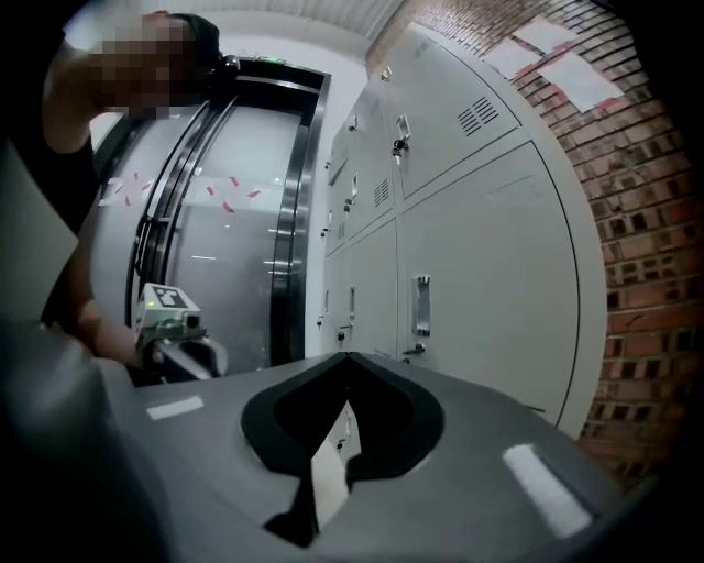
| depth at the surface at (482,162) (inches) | 7.1 |
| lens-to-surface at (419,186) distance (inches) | 11.9 |
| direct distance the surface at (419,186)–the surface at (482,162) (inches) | 5.3 |
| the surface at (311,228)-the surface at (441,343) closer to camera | surface at (441,343) |
